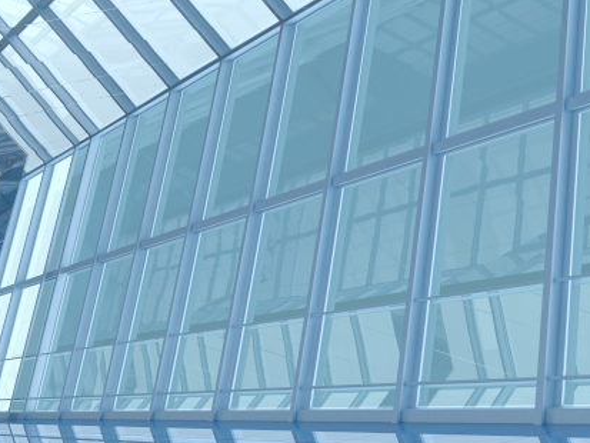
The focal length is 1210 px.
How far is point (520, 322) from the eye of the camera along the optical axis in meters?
41.8

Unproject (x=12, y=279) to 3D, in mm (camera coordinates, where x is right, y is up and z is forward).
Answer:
(-4739, -844, 22107)

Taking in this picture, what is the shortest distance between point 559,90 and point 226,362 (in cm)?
625

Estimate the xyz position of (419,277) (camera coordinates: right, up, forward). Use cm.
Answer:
(109, -47, 1101)

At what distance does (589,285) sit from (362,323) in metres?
11.3

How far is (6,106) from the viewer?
620 inches

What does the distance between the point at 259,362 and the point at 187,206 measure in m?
4.92

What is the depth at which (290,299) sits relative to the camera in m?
35.7

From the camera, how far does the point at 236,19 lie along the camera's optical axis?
14.0 metres

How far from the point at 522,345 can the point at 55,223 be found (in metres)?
22.9

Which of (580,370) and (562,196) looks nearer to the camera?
(562,196)

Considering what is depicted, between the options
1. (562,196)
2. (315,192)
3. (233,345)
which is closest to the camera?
(562,196)

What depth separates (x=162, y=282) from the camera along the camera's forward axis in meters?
35.4

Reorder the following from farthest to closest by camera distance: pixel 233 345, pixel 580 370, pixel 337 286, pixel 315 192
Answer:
pixel 580 370 → pixel 337 286 → pixel 233 345 → pixel 315 192

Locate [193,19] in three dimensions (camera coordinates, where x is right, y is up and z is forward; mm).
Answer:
(-1115, 2152, 13193)

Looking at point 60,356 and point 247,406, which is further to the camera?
point 60,356

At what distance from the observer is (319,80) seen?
39617 millimetres

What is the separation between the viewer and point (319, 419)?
12121 mm

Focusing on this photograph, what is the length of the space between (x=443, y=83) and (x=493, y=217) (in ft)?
102

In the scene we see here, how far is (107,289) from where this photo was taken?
36.7 metres

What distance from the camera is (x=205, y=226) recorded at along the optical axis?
636 inches

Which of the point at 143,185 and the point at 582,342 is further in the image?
the point at 582,342

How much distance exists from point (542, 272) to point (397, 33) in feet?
31.4
